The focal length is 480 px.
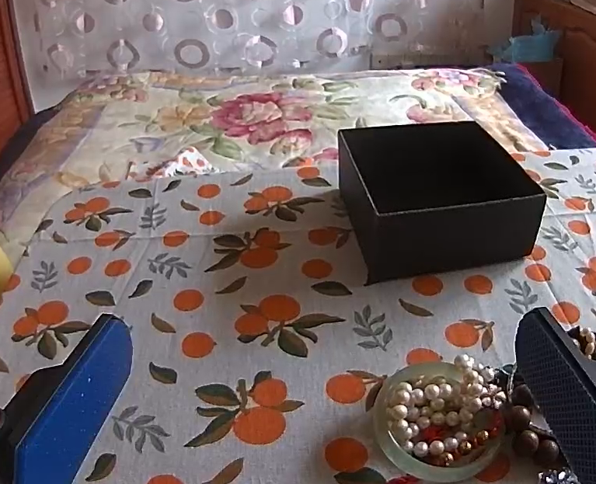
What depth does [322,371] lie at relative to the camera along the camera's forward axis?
272 mm

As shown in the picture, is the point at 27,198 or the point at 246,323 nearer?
the point at 246,323

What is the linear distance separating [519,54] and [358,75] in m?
0.84

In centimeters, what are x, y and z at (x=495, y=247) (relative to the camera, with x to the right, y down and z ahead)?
(14.0, 0.6, 32.0)

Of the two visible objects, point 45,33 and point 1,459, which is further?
point 45,33

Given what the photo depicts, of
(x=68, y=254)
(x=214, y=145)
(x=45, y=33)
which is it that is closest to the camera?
(x=68, y=254)

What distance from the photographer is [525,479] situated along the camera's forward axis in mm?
202

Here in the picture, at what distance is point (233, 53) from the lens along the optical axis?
6.779 ft

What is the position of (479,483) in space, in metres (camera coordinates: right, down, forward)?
(0.087, 0.124, 0.206)

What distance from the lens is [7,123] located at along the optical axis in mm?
1095

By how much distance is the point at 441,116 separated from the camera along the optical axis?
3.904ft

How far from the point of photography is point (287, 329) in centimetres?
29.9

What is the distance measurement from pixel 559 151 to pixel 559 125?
0.82 m

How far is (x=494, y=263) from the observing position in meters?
0.33

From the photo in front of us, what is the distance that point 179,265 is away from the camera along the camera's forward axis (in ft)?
1.15

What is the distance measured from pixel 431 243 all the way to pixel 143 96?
3.949 ft

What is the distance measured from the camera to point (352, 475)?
0.716 feet

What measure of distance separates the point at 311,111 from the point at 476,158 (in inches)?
34.80

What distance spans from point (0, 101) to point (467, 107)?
128.1 centimetres

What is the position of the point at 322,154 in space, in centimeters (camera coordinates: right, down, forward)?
(5.3, -19.1, 104.1)

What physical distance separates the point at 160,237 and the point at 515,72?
1.40 metres

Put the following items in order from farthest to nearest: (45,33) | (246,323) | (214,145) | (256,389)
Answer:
1. (45,33)
2. (214,145)
3. (246,323)
4. (256,389)

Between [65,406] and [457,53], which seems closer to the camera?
[65,406]
